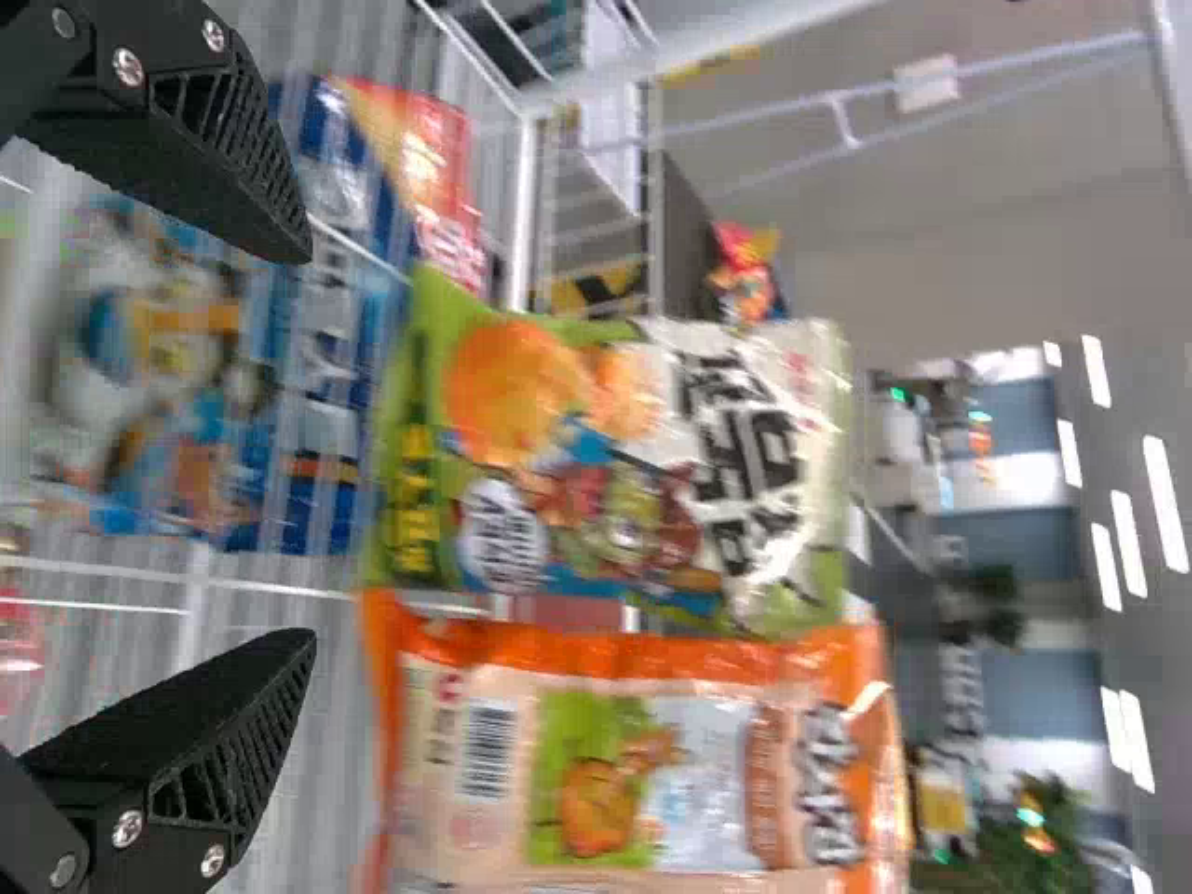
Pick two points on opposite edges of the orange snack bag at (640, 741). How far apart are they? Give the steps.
Physical size ≈ 21.6 cm
Edges: (380, 741), (900, 741)
Apparent size = 900 − 380 = 520 px
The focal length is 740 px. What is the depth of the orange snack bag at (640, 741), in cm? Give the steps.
Depth = focal length × physical size / apparent size = 740 × 21.6 / 520 = 30.7 cm
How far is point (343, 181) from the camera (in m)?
0.394
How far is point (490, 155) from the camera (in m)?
0.477
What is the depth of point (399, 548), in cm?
31.9
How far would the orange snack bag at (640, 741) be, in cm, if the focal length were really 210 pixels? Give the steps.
Depth = focal length × physical size / apparent size = 210 × 21.6 / 520 = 8.7 cm
